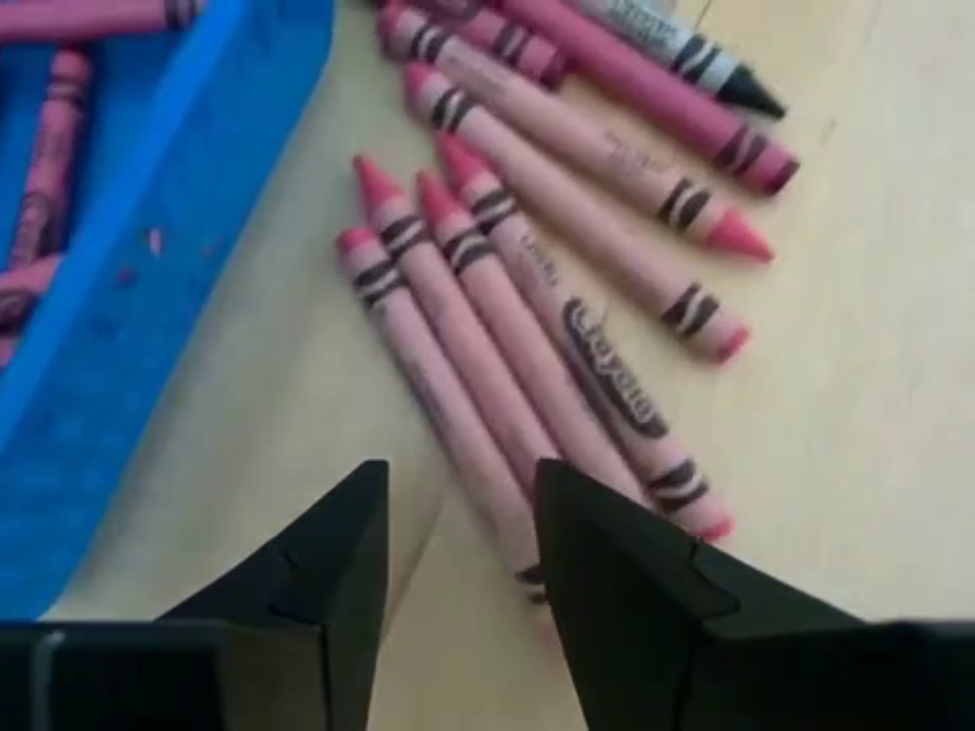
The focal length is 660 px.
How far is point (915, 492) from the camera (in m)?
0.12
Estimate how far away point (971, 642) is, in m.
0.04
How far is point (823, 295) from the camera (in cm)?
12.8
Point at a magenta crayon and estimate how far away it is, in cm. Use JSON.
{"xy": [665, 466], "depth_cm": 11.7}
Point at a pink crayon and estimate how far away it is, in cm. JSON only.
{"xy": [521, 435], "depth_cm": 11.8}
